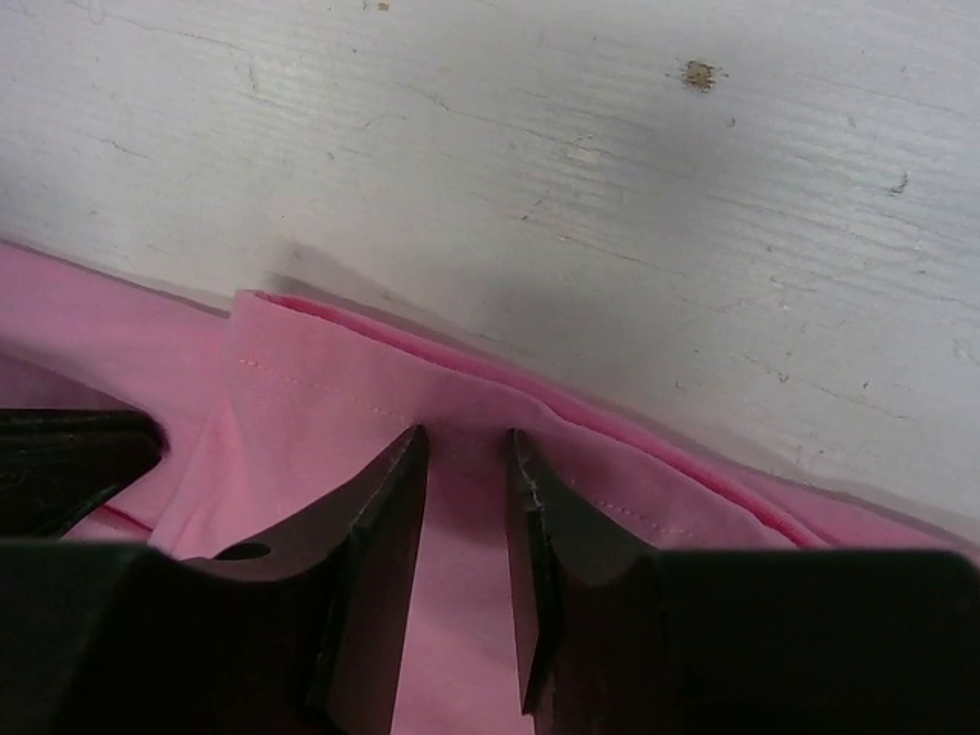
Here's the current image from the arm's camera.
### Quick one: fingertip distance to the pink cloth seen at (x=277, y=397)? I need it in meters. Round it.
About 0.05 meters from the pink cloth seen at (x=277, y=397).

